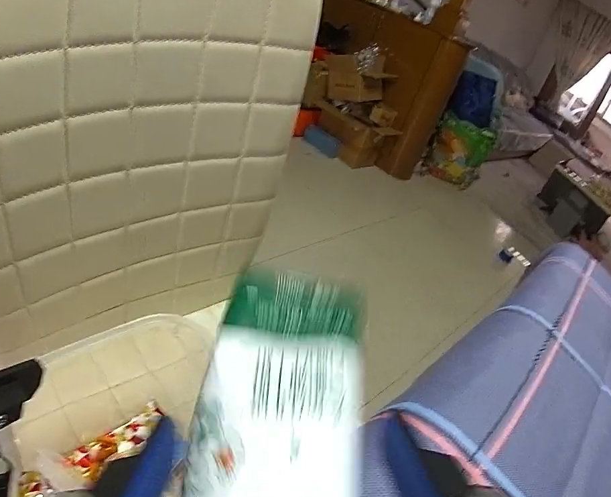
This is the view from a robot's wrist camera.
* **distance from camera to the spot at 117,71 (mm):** 304
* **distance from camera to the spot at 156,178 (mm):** 397
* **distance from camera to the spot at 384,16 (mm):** 1994
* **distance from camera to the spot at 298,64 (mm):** 411
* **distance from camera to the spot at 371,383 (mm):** 1180
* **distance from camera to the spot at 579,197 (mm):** 2600
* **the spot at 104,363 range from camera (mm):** 474
